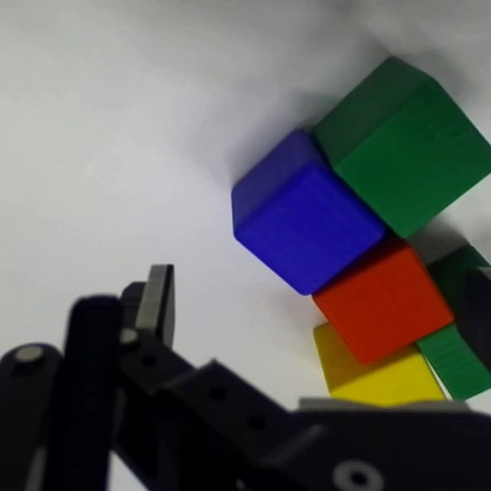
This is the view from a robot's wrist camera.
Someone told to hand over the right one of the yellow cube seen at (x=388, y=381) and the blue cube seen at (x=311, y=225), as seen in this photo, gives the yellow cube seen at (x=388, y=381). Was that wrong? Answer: No
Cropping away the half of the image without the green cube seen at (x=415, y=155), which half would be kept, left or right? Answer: Right
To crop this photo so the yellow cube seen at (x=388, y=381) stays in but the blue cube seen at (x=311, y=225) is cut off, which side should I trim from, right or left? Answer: Left
